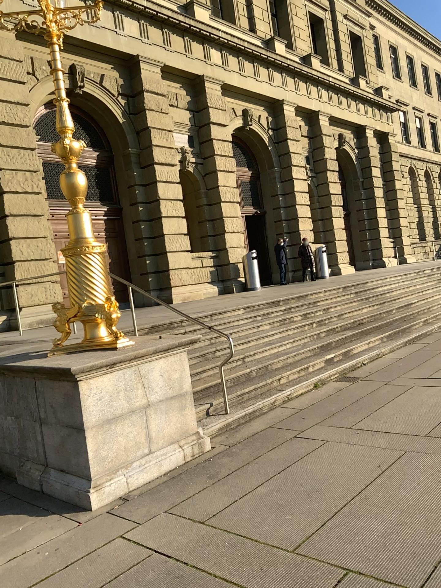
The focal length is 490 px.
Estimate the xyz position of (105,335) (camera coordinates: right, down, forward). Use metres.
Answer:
(-1.08, 0.45, 4.63)

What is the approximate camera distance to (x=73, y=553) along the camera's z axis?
3.16m

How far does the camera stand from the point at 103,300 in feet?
15.1

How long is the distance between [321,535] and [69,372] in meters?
2.27

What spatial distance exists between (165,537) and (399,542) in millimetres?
1453

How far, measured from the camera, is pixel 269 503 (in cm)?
347

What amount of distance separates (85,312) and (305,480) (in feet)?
8.08

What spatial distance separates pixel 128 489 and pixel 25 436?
1.14 metres

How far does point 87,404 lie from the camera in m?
3.94

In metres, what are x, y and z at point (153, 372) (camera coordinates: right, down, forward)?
(-0.60, 0.77, 4.45)

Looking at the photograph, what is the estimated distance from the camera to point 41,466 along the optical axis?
443cm

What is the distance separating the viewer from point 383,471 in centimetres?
373

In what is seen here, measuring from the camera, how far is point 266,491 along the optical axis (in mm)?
3658

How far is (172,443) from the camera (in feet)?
15.0

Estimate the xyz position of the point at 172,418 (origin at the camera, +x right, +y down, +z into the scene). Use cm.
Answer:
(-44, 122, 459)

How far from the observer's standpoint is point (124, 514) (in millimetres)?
3666
